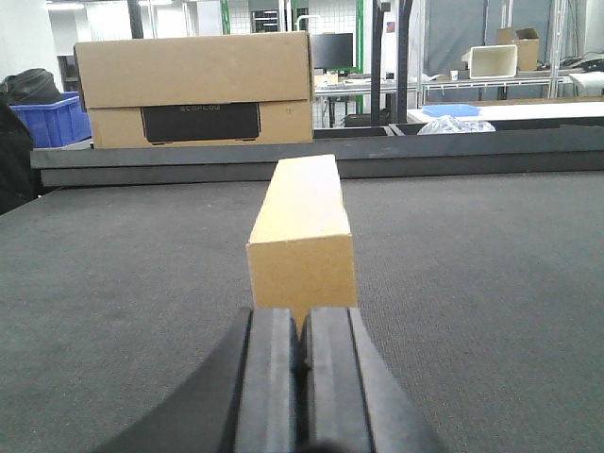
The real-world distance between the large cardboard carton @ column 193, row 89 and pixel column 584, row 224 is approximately 75.3 centimeters.
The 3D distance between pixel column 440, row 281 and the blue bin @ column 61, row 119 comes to 167.9 centimeters.
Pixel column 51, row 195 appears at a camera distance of 100.5 centimeters.
